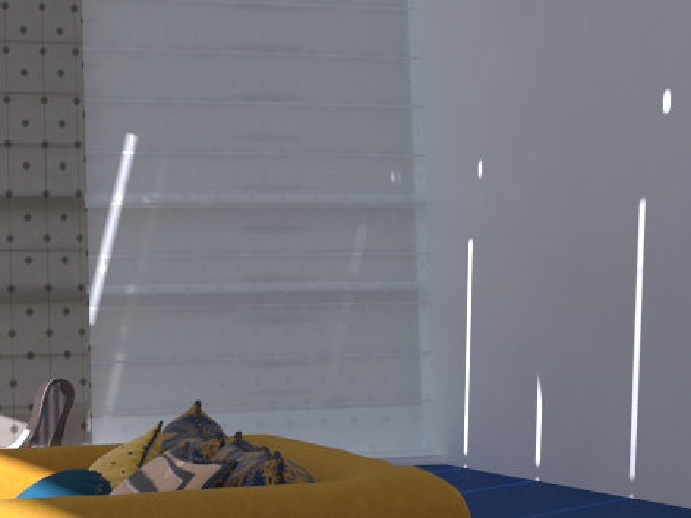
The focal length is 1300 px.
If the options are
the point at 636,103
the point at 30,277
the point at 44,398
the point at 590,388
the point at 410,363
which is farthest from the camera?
the point at 410,363

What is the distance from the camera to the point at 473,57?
1218 cm

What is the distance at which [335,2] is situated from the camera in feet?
43.3

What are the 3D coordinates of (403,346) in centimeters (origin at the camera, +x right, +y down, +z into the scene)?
(58, 88, 1311)

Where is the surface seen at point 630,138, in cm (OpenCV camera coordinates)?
(204, -87, 958)

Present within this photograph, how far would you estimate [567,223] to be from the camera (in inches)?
412

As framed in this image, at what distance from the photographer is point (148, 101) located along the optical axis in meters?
12.5

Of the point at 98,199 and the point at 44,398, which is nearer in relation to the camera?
the point at 44,398

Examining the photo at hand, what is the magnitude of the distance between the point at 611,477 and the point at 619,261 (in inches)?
63.9

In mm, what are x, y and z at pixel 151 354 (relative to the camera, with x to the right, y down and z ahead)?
(-1856, 917, 12304)

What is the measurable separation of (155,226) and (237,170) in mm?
991

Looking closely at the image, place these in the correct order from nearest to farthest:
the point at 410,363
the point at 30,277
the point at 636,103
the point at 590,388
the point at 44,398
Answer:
the point at 44,398 < the point at 636,103 < the point at 590,388 < the point at 30,277 < the point at 410,363

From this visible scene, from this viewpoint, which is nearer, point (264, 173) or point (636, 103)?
point (636, 103)

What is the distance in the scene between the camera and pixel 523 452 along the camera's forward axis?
1122 centimetres

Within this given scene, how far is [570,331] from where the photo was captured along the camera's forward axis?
10.4 m

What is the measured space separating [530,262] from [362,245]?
2419 millimetres

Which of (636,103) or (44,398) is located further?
(636,103)

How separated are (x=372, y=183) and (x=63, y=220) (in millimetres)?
3109

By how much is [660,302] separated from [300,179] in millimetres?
4690

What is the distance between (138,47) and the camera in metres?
12.5

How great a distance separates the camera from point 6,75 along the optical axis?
12249 millimetres

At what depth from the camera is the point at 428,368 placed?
1318 cm

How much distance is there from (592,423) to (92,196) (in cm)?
515
